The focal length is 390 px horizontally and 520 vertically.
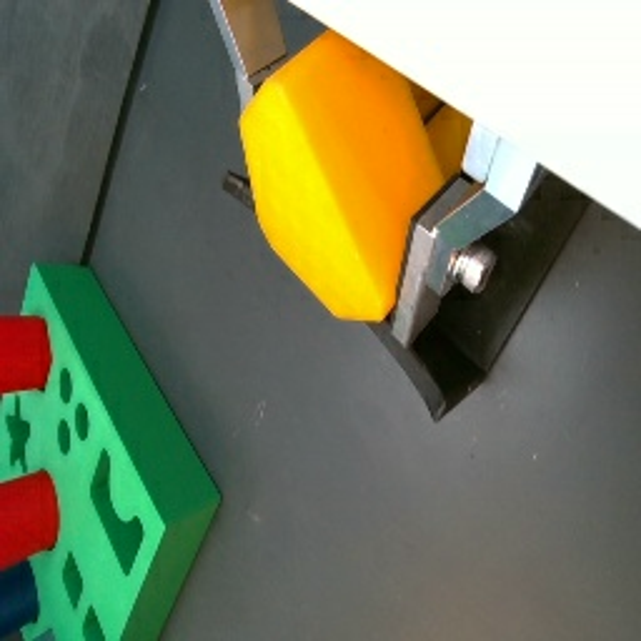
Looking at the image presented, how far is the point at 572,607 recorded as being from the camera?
0.17 metres

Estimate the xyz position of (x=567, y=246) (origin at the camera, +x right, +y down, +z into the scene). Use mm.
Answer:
(109, -25, 167)

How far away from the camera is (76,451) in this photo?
304mm

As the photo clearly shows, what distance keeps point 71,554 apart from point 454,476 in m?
0.31

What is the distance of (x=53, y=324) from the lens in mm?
321

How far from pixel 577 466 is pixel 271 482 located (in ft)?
0.56

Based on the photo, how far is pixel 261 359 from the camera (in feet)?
0.86

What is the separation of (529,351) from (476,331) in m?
0.02

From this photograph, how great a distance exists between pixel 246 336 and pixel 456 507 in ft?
0.50

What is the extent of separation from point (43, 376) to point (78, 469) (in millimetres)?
71

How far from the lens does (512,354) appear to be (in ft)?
0.59

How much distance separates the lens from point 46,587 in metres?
0.34

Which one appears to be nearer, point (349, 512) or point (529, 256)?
point (529, 256)

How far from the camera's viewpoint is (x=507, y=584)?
0.18m

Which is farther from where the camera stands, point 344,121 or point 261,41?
point 261,41

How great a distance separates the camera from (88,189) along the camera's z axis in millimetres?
354

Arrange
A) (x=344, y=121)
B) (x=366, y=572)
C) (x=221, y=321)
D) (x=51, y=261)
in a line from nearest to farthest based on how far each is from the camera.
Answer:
(x=344, y=121)
(x=366, y=572)
(x=221, y=321)
(x=51, y=261)

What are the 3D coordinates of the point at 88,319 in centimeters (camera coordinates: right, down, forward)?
(-19.1, -0.3, 33.2)

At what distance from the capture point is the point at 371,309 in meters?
0.13

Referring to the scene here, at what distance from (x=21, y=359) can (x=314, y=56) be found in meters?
0.32

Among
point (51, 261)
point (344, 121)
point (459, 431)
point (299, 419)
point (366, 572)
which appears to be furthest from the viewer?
point (51, 261)

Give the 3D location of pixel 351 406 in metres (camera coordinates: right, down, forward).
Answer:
(0.022, 0.036, 0.226)

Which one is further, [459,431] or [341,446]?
[341,446]
